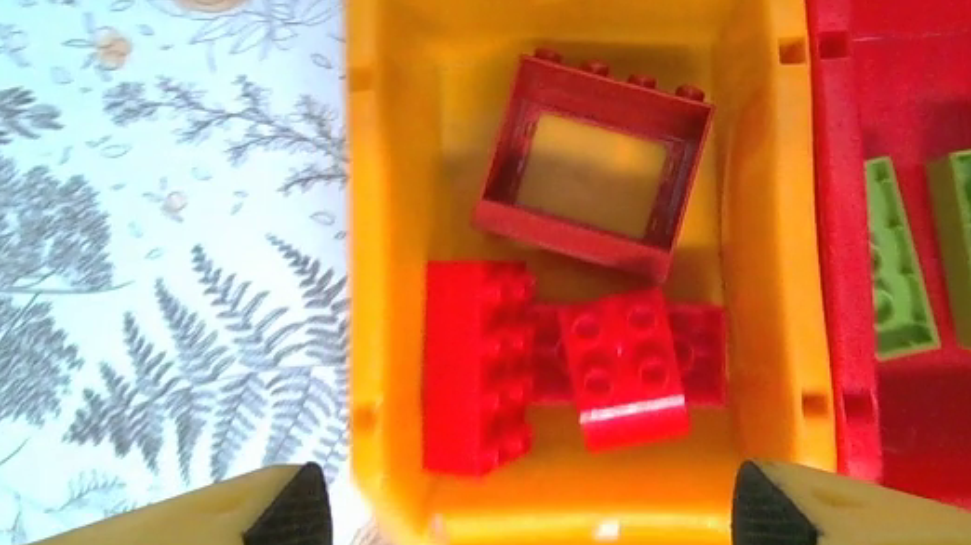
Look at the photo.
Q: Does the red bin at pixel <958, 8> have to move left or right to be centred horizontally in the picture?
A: left
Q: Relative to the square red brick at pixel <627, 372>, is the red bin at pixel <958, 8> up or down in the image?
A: up
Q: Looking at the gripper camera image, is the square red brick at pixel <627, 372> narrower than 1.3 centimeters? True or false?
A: false
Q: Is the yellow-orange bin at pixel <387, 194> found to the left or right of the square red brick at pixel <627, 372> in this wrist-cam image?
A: left
